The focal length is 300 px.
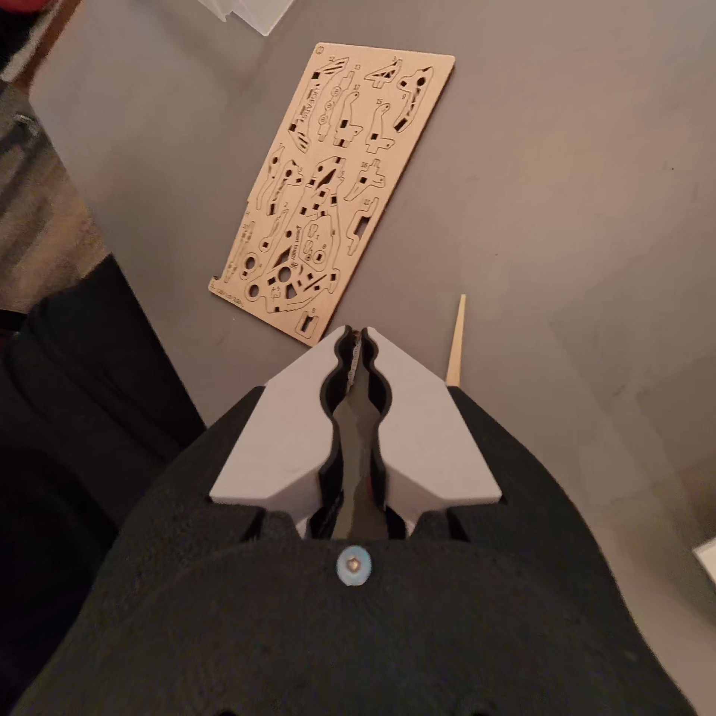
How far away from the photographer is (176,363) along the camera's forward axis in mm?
205

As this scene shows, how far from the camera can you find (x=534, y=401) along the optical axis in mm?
132

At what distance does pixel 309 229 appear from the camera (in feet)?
0.58

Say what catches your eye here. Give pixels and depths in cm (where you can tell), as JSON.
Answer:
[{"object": "grey table", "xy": [542, 194], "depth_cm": 13.8}, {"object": "thin grey speckled strip", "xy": [354, 360]}]

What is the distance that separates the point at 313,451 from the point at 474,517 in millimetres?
38

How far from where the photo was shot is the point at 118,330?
23.7 cm

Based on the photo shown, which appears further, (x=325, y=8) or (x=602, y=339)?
(x=325, y=8)

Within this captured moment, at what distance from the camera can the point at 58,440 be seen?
0.745 ft

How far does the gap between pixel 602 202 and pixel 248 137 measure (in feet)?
0.69

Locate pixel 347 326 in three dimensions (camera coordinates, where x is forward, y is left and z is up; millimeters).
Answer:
(132, 5, 14)

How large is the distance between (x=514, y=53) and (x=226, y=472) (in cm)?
22.1

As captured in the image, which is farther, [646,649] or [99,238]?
[99,238]

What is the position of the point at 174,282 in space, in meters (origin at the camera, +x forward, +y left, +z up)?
(0.213, 0.130, 0.053)

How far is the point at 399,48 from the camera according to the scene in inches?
6.70

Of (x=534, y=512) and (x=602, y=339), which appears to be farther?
(x=602, y=339)

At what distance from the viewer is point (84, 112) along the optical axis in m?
0.27

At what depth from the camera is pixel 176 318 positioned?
20.9 centimetres

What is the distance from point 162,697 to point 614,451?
6.01 inches
